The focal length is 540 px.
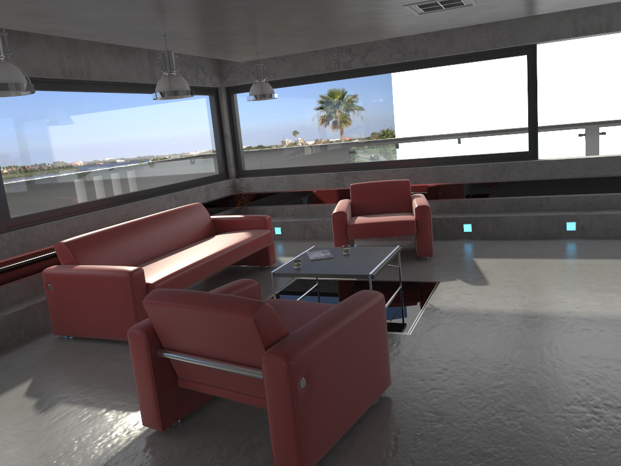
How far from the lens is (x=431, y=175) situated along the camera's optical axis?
7709mm

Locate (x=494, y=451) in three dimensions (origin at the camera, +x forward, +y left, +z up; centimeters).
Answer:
(271, -93, -110)

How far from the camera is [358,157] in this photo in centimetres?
827

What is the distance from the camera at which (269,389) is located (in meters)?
2.55

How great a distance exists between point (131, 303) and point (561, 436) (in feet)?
10.8

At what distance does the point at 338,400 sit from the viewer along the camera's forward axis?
9.23ft

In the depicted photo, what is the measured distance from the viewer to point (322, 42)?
6315 millimetres

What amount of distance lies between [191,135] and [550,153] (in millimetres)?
6052

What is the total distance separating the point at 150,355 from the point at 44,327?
9.00 feet

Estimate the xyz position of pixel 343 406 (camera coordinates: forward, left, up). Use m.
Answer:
(2.86, -0.18, -0.92)

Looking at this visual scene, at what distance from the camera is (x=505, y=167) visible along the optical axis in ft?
23.9

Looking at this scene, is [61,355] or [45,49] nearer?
[61,355]

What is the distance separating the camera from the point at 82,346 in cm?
470

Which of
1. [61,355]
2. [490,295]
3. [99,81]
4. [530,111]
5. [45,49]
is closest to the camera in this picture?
[61,355]

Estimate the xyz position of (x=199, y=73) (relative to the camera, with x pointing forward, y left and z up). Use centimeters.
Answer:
(815, 168, 242)

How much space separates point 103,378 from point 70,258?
1.40 metres

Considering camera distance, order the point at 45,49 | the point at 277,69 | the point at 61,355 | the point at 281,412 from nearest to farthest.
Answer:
the point at 281,412
the point at 61,355
the point at 45,49
the point at 277,69

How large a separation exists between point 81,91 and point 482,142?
5.24 m

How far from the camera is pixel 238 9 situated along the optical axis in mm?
4220

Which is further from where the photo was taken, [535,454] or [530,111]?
[530,111]

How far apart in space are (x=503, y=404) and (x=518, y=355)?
69cm

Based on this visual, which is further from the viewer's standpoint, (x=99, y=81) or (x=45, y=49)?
(x=99, y=81)

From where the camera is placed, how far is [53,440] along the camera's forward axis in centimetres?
321
